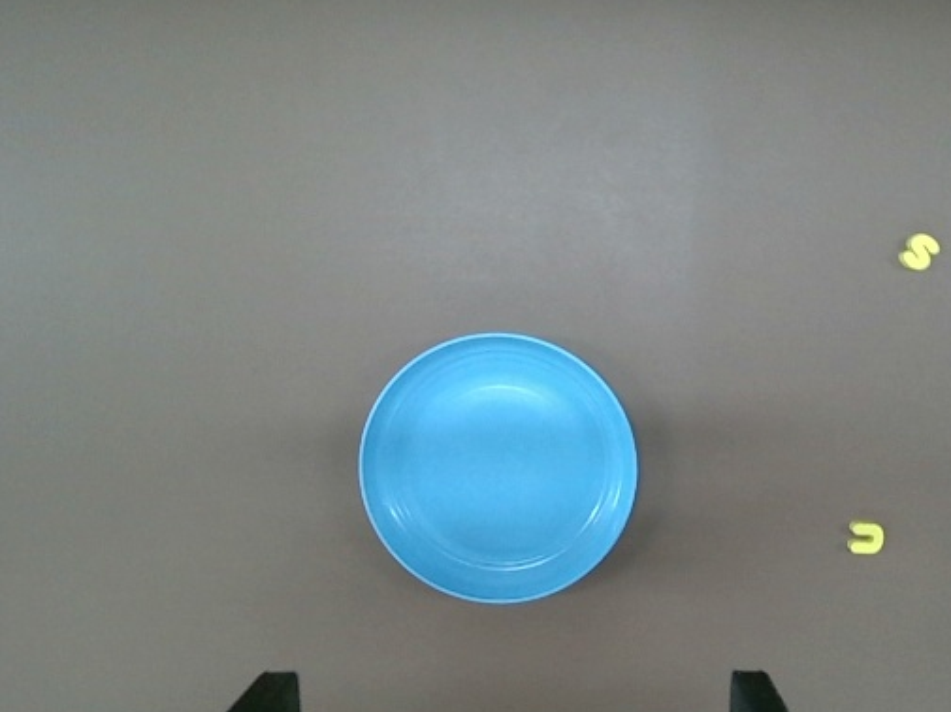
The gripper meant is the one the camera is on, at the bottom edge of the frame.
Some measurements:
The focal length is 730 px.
If the hand keeps moving straight where it points, how far until the fingertips are level with the blue plate @ (496, 468) (centimeters)? Tell me briefly.
Answer: 37.6 cm from the fingertips.
Determine whether the blue plate @ (496, 468) is positioned to the right of the gripper in the frame.
Answer: no
